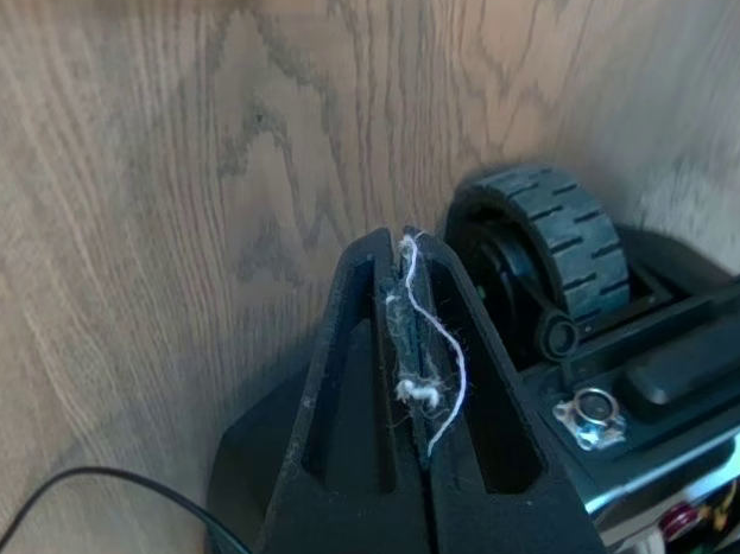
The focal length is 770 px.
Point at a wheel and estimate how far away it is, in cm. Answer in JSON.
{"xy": [532, 236], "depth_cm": 48.2}
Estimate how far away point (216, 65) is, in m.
0.395
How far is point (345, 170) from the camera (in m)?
0.494
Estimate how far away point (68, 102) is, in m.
0.371
